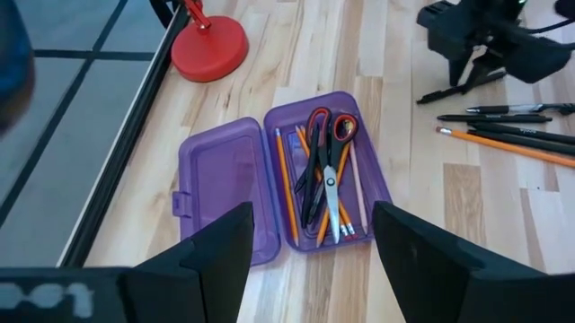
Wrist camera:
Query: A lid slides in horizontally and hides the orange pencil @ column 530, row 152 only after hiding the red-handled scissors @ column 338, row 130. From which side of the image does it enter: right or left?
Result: left
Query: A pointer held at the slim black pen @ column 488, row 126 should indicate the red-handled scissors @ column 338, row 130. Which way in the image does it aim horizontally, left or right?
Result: left
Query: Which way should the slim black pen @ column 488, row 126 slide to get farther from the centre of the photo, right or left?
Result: right
